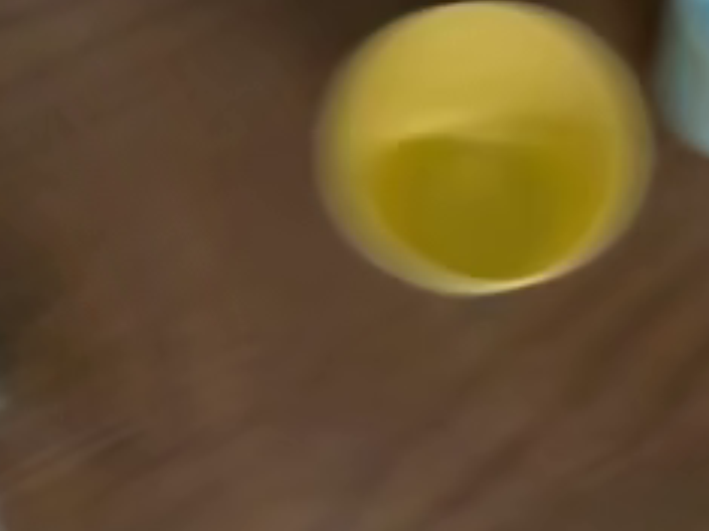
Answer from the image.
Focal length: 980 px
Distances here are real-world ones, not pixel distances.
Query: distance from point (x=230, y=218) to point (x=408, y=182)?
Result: 2.5 inches
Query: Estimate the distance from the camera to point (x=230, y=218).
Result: 13.5 inches
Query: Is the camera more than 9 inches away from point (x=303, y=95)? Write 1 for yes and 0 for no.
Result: 1
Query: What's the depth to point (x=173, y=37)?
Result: 14.1 inches
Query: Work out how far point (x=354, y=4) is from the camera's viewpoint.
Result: 13.9 inches
